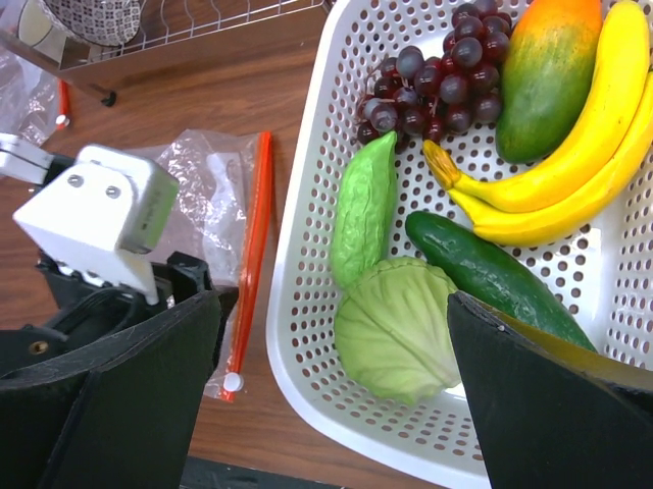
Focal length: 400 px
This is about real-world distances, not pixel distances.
Prompt: Estimate the distance that separates the spot at pixel (62, 32) and the spot at pixel (493, 427).
Response: About 62.4 centimeters, straight-line.

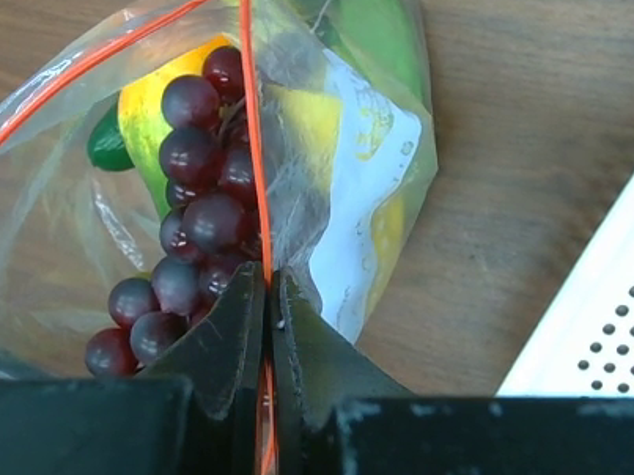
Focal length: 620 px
Prompt: Estimate the distance that separates the spot at pixel (434, 47) and the spot at pixel (612, 153).
Response: About 10.4 centimeters, straight-line.

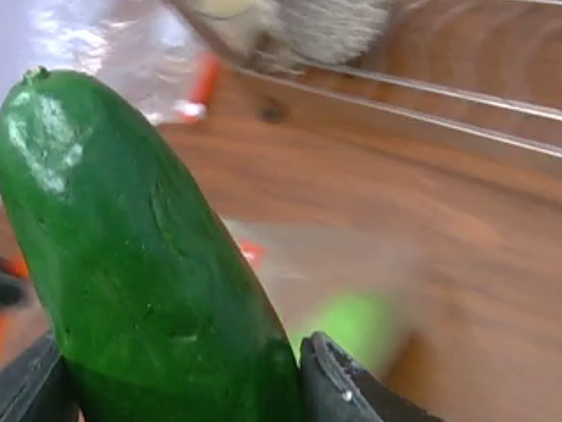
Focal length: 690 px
Prompt: Estimate the distance that separates the spot at pixel (515, 115) and the spot at pixel (190, 37).
Response: About 36.6 centimeters, straight-line.

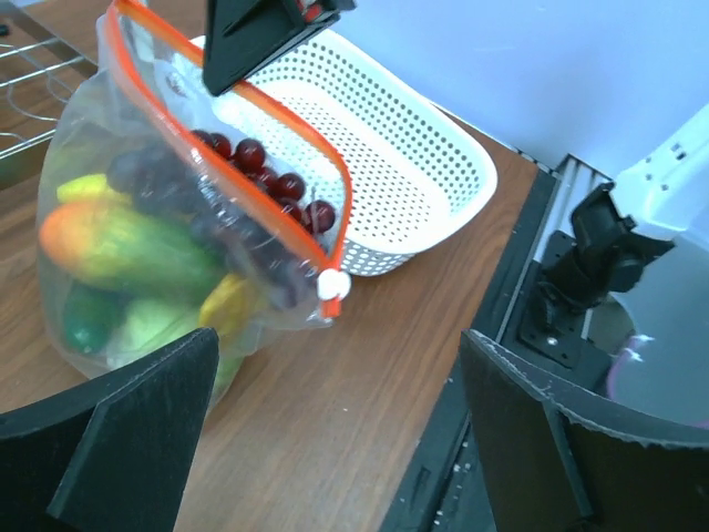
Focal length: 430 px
Prompt: Estimate the distance that separates the spot at pixel (622, 183) and the spot at pixel (455, 362).
Response: About 23.3 centimeters, straight-line.

